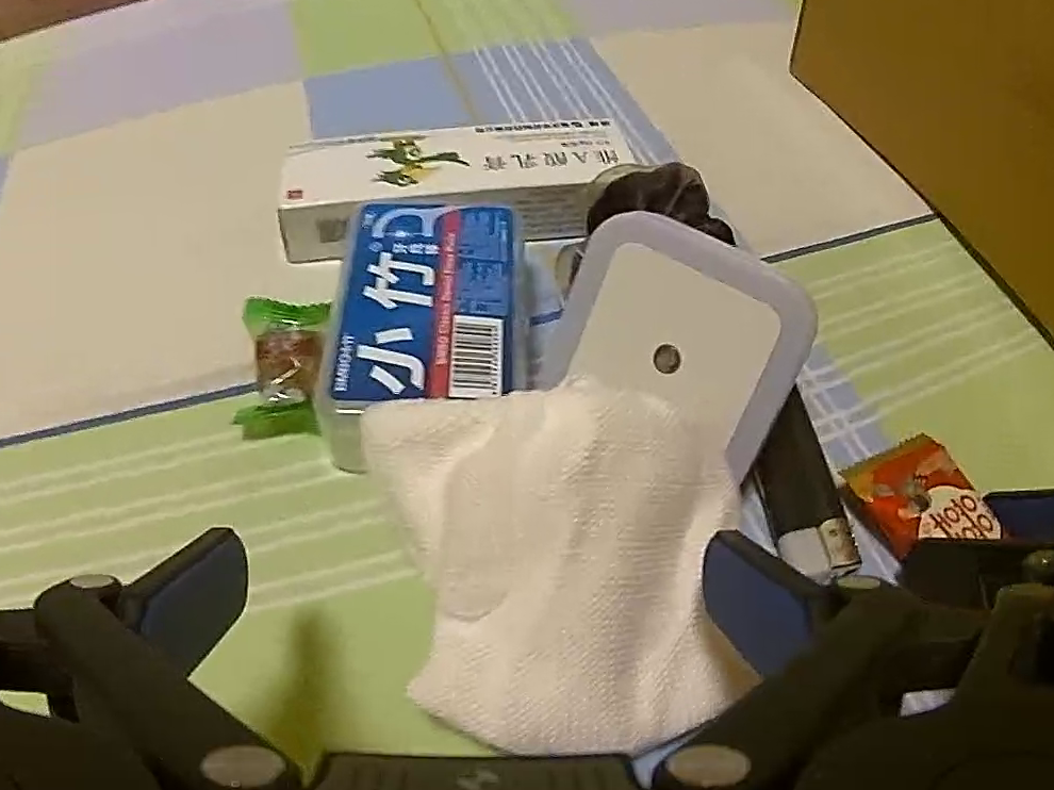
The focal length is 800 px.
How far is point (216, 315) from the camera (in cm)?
26.0
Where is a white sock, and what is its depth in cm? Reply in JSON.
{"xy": [572, 565], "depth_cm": 15.9}
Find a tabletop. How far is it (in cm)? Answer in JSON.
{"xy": [50, 266], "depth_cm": 27.6}
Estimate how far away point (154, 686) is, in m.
0.072
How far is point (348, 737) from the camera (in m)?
0.171
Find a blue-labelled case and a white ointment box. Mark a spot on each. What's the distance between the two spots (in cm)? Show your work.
Blue-labelled case: at (428, 321), depth ~ 21.8 cm
White ointment box: at (454, 182), depth ~ 26.4 cm
Difference in the image plane ~ 4.8 cm
Depth difference = 26.4 - 21.8 = 4.6 cm
Total distance = sqrt(difference in the image plane**2 + depth difference**2) = sqrt(4.8**2 + 4.6**2) = 6.6 cm
